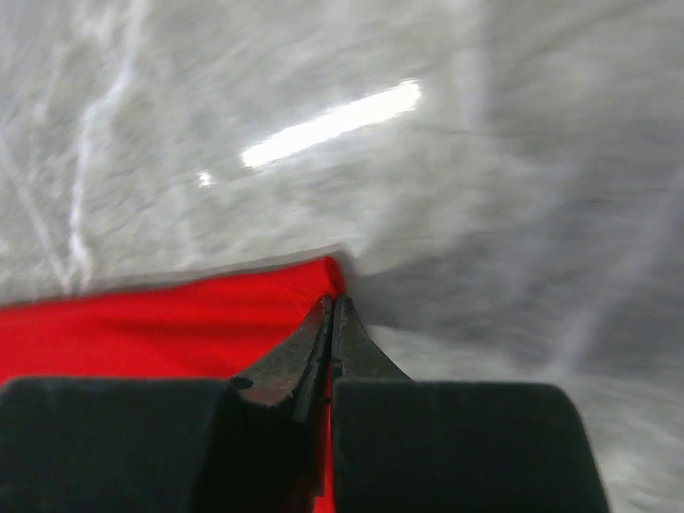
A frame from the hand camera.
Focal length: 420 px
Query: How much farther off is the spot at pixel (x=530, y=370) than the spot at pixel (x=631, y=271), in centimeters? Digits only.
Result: 2.4
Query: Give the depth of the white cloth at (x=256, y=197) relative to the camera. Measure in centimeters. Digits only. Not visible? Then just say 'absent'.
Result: absent
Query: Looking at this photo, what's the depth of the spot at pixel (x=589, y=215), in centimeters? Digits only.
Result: 10.4
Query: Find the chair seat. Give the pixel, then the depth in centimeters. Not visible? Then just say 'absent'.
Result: absent
